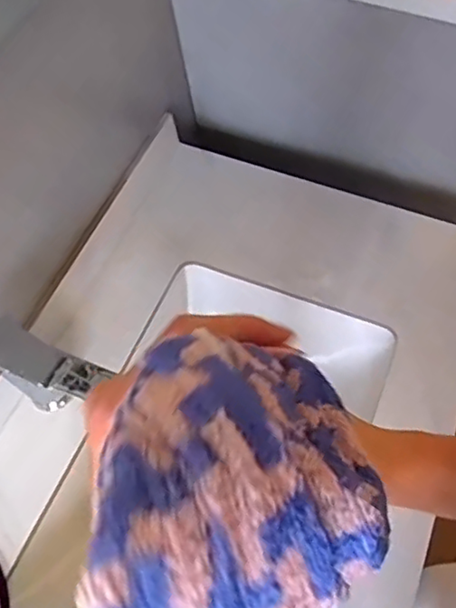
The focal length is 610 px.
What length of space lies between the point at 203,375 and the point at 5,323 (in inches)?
18.85

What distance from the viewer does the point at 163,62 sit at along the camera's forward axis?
81.7 cm

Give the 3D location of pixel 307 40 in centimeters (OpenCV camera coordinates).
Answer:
(9.6, -32.0, 70.9)

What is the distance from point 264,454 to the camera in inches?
6.16

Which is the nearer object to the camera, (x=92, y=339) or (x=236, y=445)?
(x=236, y=445)

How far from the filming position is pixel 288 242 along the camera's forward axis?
0.802m

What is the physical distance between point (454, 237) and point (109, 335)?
0.464m

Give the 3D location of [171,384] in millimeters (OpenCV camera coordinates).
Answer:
(-15, 22, 174)

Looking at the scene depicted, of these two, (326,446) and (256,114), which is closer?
(326,446)

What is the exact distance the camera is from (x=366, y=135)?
0.813 meters

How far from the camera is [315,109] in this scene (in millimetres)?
805

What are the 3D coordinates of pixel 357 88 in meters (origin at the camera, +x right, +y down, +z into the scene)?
(0.166, -0.277, 0.746)

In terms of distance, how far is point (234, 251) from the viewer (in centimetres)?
80.8

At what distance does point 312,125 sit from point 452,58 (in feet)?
0.762

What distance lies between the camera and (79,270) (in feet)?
2.580

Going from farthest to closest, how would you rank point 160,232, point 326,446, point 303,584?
point 160,232 > point 326,446 > point 303,584

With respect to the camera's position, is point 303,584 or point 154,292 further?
point 154,292

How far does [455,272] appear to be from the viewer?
75.6cm

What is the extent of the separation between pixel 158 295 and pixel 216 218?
127 millimetres

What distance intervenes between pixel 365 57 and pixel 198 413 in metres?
0.650

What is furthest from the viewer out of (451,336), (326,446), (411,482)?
(451,336)

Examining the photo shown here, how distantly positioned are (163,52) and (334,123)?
250mm

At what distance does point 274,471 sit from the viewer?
15.4 cm
